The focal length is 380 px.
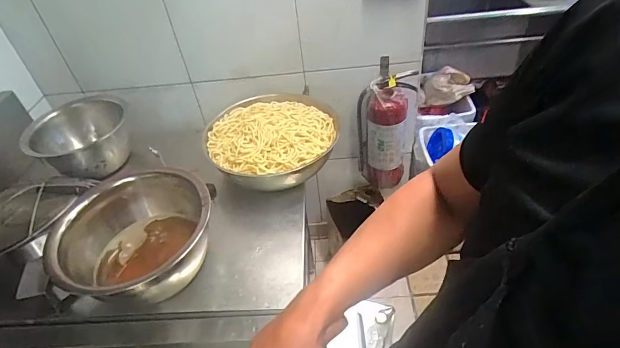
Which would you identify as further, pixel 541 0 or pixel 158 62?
pixel 541 0

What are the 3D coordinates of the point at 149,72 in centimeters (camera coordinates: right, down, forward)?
(-58.2, -36.7, 136.6)

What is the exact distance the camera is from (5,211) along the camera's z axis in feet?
2.923

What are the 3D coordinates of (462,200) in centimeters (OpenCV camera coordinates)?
(17.8, 3.1, 44.2)

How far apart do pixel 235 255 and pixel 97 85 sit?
0.905 metres

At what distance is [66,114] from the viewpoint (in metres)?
1.095

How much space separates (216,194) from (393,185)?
2.458 feet

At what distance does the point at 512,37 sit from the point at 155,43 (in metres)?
1.606

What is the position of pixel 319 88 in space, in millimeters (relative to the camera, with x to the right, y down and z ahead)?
(34, -305, 1345)

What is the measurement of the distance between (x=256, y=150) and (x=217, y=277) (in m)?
0.312

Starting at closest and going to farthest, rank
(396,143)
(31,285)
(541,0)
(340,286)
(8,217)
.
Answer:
(340,286) → (31,285) → (8,217) → (396,143) → (541,0)

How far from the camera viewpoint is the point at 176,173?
0.855m

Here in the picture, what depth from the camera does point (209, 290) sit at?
78.1cm

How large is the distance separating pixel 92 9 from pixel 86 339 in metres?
0.945

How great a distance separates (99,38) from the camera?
1.225 m

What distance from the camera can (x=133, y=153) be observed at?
4.107 feet

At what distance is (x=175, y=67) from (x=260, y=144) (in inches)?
25.74

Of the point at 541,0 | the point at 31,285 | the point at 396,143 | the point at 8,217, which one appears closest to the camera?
the point at 31,285

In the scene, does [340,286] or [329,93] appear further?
[329,93]

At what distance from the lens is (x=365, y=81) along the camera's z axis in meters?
1.370

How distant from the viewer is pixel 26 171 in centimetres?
97.6

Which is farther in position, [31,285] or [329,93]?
[329,93]

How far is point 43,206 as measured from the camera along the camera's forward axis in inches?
34.41
